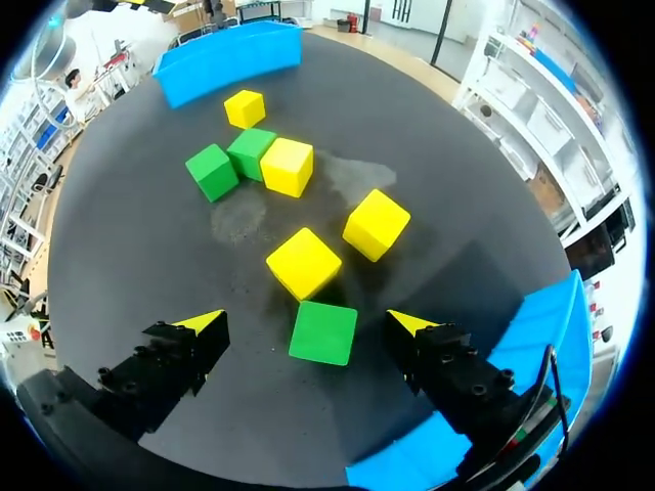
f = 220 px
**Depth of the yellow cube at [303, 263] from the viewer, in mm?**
112 mm

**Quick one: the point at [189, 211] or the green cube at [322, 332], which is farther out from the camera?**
The point at [189, 211]

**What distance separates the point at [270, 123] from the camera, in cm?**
20.1 cm

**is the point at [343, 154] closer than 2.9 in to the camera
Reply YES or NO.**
NO

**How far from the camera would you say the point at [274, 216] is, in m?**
0.157 m

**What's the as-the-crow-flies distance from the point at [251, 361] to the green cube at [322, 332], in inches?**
2.3 in

